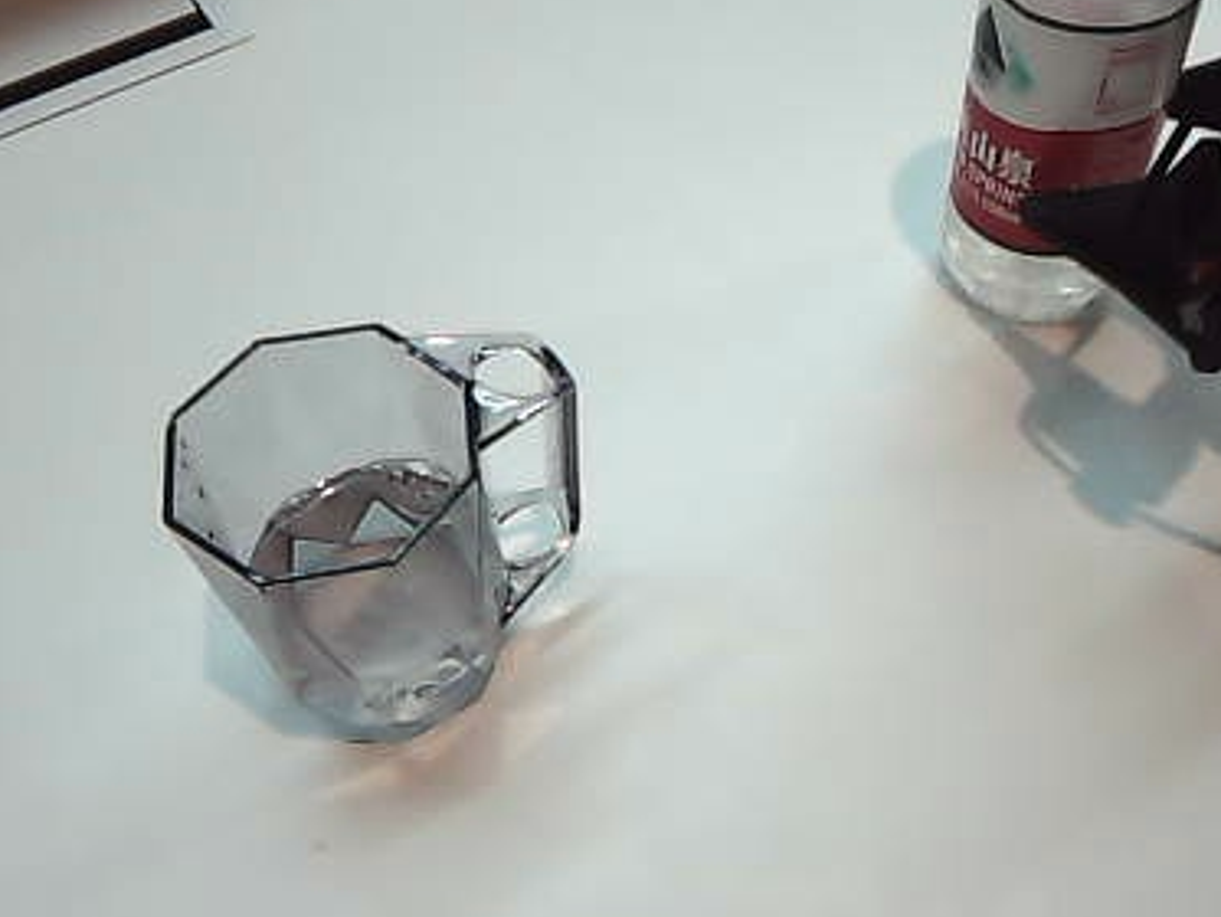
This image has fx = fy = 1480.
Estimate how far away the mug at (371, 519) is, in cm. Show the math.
Real span ≈ 12.3 cm
Opposite edges: (371, 325), (371, 738)
Span in pixels = 738 - 325 = 413 px
Distance = focal length × real span / span in pixels = 1480 × 12.3 / 413 = 44.1 cm
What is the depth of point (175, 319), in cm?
54.0
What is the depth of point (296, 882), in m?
0.418
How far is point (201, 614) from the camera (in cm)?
46.9
